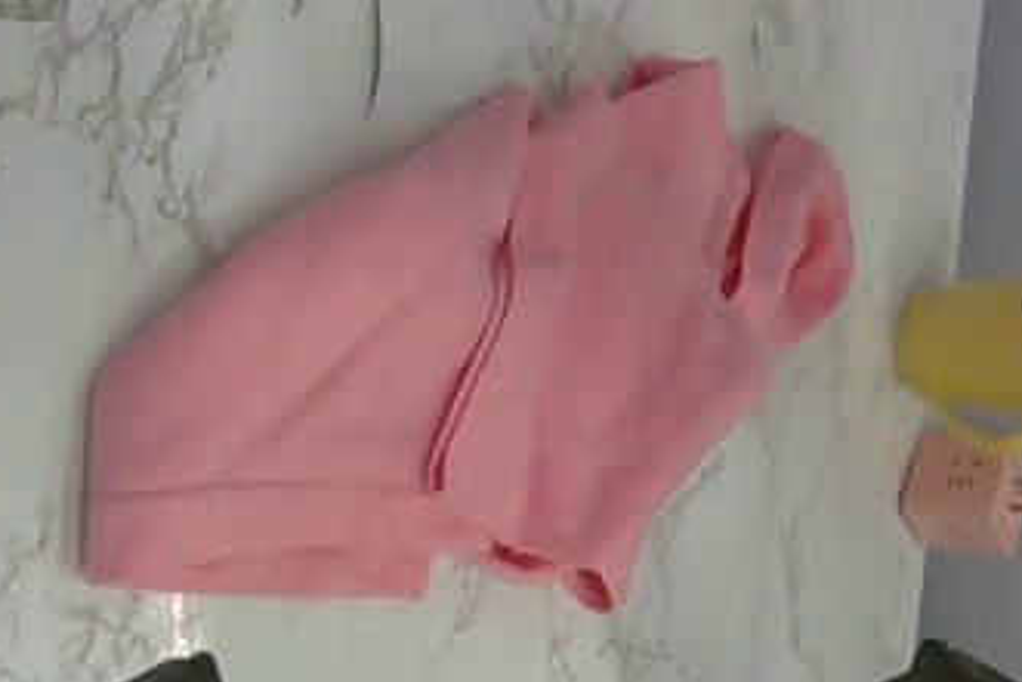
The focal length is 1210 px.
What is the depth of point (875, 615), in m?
0.769
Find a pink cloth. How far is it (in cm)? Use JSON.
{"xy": [486, 347], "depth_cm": 39.9}
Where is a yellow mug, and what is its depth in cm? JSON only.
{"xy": [967, 347], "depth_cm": 69.7}
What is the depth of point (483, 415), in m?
0.404
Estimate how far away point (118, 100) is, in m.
0.319
